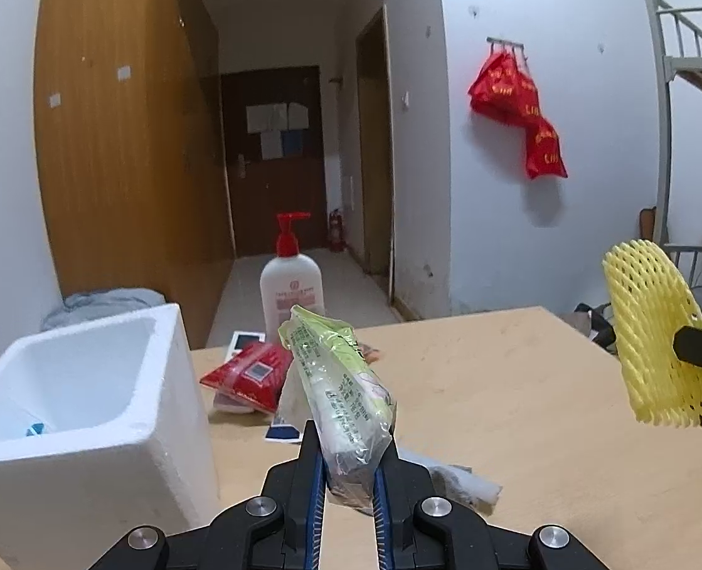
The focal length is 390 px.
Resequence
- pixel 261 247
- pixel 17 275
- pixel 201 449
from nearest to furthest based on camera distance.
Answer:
pixel 201 449, pixel 17 275, pixel 261 247

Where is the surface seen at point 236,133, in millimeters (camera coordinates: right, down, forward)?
(-1187, -1619, 3736)

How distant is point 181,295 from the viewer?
1.81m

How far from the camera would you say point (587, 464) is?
29.6cm

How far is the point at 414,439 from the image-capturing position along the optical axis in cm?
36.2

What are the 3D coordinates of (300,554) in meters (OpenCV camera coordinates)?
(-0.010, 0.051, 0.060)

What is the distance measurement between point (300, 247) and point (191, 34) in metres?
2.59

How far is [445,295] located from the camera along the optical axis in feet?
5.92

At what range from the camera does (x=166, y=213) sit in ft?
5.42

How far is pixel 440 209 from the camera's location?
1749 millimetres

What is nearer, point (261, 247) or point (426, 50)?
point (426, 50)

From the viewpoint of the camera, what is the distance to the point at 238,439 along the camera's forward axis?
14.58 inches

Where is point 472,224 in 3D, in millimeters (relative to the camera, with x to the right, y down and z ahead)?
(545, -284, 1680)

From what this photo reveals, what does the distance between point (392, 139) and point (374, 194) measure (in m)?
0.78

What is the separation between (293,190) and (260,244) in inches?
27.13

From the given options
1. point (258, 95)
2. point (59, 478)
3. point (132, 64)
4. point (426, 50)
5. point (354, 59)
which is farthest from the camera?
point (258, 95)

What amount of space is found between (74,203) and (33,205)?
20.8cm

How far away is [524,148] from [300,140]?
9.143ft

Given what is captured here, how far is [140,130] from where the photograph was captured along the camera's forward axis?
4.499 ft

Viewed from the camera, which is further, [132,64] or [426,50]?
[426,50]

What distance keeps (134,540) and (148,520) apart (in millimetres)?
138

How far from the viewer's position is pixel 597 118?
1.62 m

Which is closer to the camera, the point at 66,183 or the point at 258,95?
the point at 66,183
